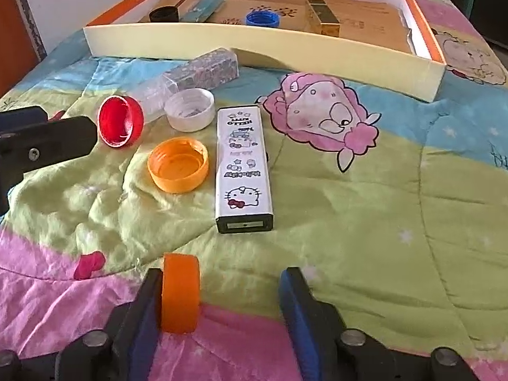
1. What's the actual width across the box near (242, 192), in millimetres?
Something like 24 millimetres.
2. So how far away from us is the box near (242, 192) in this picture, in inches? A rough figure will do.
It's about 6 inches away.
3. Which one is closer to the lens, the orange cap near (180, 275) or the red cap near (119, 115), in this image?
Should be the orange cap.
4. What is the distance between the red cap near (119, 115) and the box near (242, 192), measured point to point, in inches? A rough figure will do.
The distance is about 4 inches.
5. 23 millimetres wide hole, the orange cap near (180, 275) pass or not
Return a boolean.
True
